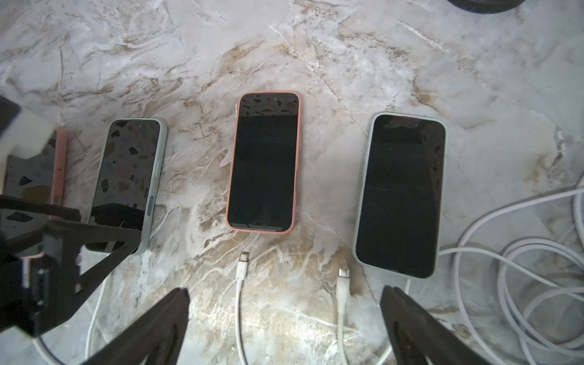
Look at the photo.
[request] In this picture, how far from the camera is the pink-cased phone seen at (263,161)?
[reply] 22.4 cm
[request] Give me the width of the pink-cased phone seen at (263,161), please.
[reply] 7.4 cm
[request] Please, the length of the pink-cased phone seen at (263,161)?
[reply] 14.9 cm
